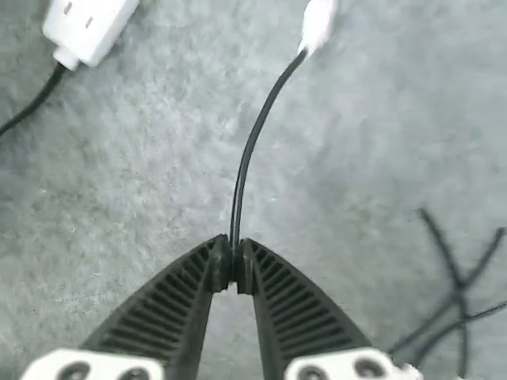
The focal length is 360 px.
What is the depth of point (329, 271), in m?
0.246
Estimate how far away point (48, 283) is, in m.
0.219
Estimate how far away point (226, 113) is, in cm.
22.8
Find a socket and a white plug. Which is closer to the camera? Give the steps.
Socket: at (83, 24), depth ≈ 19.8 cm
White plug: at (318, 24), depth ≈ 23.3 cm
Depths: 19.8 < 23.3
Closer: socket
